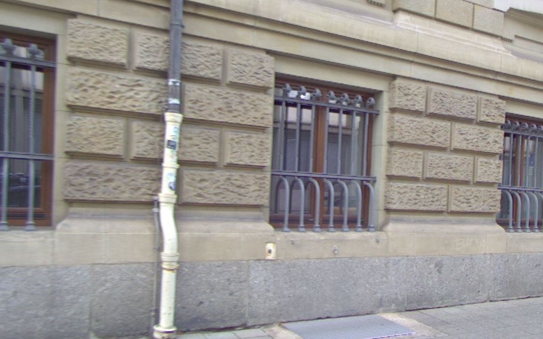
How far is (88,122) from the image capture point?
465 centimetres

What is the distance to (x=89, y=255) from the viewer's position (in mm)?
4539

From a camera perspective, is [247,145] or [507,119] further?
[507,119]

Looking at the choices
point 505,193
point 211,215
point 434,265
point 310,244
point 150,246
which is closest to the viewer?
point 150,246

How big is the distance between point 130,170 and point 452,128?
156 inches

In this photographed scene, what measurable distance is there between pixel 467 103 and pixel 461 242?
5.75 feet

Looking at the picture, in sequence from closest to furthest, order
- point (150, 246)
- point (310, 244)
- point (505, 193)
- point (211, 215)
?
point (150, 246) < point (211, 215) < point (310, 244) < point (505, 193)

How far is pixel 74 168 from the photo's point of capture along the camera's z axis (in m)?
4.59

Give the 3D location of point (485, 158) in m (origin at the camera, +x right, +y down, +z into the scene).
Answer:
(2.89, -0.14, 6.68)

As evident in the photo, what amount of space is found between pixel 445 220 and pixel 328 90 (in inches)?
88.3

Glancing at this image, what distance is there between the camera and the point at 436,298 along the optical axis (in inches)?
244

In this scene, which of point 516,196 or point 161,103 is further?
point 516,196

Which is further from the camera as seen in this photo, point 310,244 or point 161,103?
point 310,244

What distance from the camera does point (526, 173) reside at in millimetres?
8131

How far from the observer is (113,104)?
15.6 feet

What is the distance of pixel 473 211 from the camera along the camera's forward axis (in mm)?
6688

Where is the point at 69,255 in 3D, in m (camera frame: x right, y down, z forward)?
(-1.70, 0.70, 4.45)

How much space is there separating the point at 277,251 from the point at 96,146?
1986 mm

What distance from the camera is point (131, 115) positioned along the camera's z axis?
15.9ft

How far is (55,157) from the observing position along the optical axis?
466 centimetres

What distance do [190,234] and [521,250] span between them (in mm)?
4753

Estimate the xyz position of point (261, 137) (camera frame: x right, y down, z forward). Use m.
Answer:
(-0.10, -0.32, 5.32)

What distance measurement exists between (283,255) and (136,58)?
2308 millimetres
